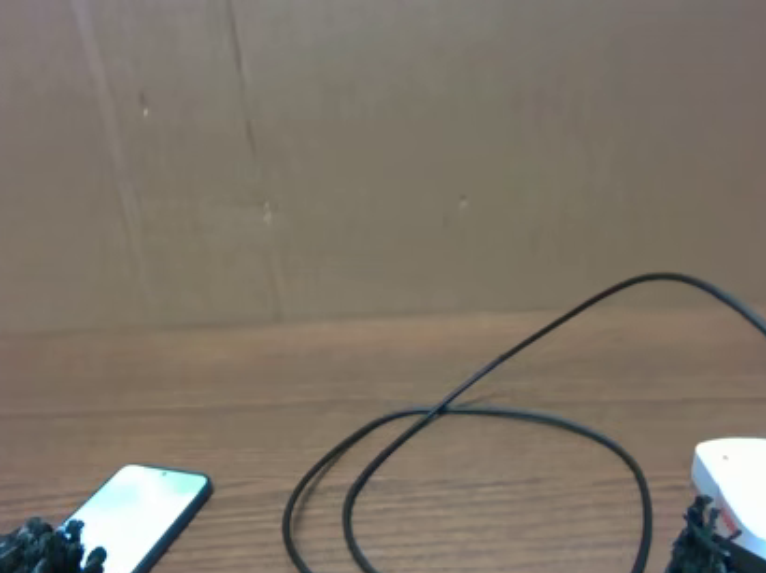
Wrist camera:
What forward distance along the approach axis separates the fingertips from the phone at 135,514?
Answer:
Roughly 22.9cm ahead of the tips.
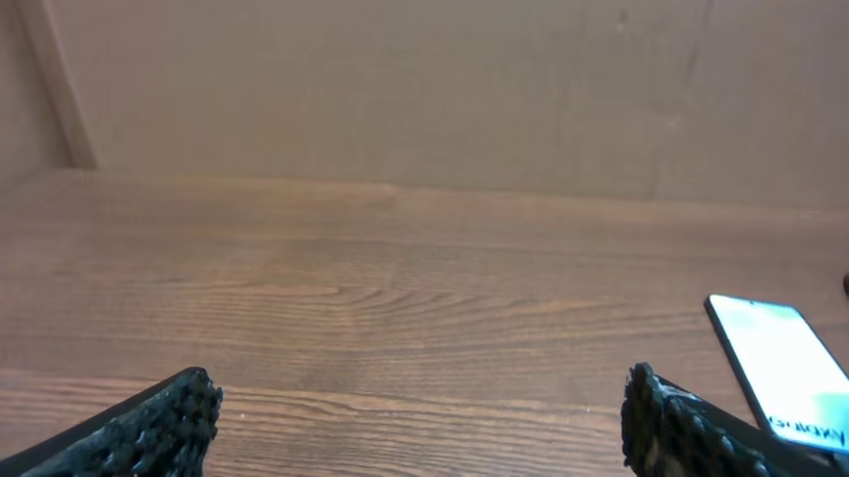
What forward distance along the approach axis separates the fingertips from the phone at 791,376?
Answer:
Roughly 16.9cm ahead of the tips.
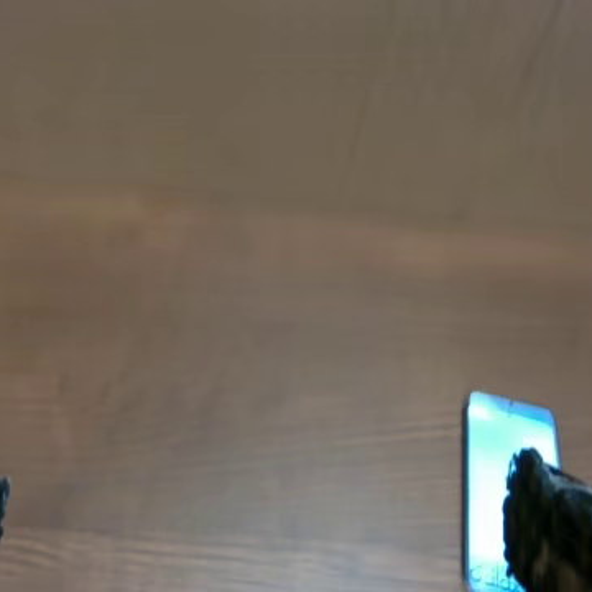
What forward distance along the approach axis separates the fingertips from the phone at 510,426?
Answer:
Roughly 28.7cm ahead of the tips.
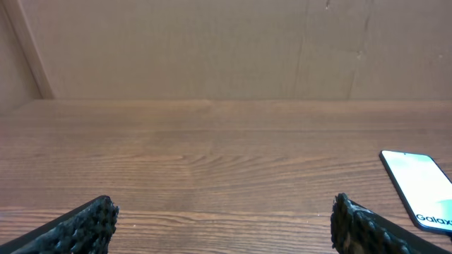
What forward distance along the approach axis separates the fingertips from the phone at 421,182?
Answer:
Roughly 19.0cm ahead of the tips.
